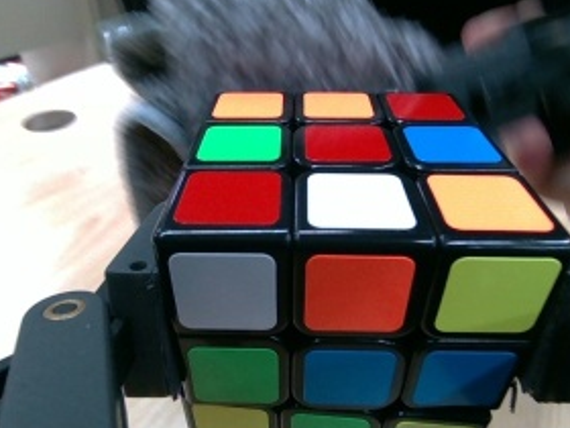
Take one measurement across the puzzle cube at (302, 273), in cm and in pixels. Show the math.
Physical span ≈ 6.0 cm
Endpoints: (162, 270), (559, 281)
Apparent span = √((559 - 162)² + (281 - 270)²) = 397 px
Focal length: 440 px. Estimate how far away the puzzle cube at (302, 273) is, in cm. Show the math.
Depth = focal length · physical span / apparent span = 440 · 6.0 / 397 = 6.6 cm
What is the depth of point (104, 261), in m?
0.282
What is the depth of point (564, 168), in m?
0.161
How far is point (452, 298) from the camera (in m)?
0.069
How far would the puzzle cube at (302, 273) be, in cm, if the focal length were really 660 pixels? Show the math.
Depth = focal length · physical span / apparent span = 660 · 6.0 / 397 = 10.0 cm
